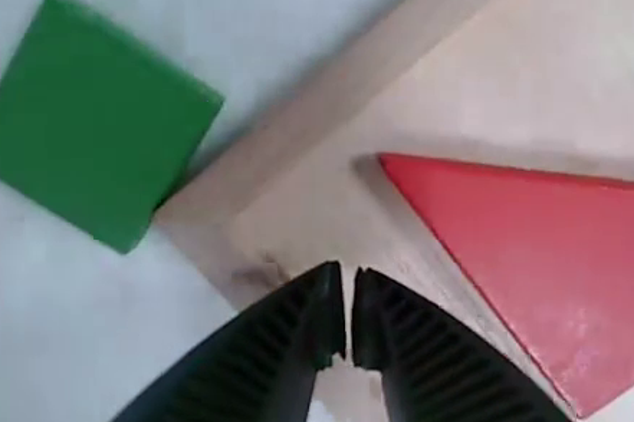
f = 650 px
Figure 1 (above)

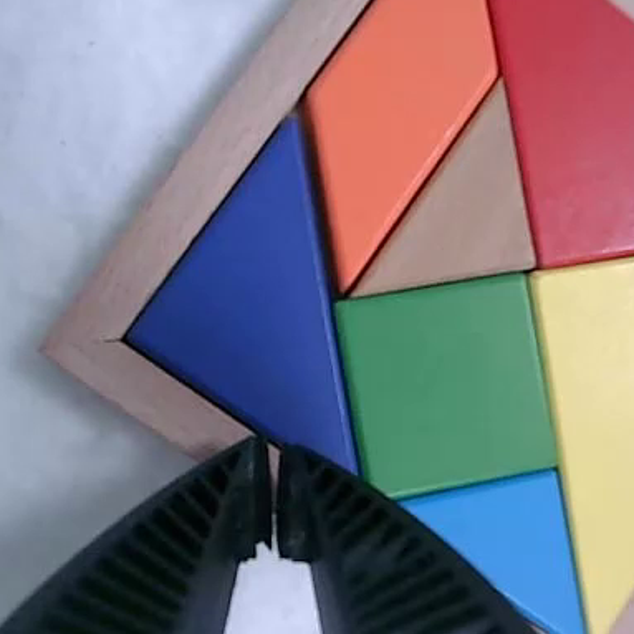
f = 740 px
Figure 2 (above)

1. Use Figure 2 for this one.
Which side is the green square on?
Right
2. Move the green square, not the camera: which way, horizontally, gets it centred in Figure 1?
Right
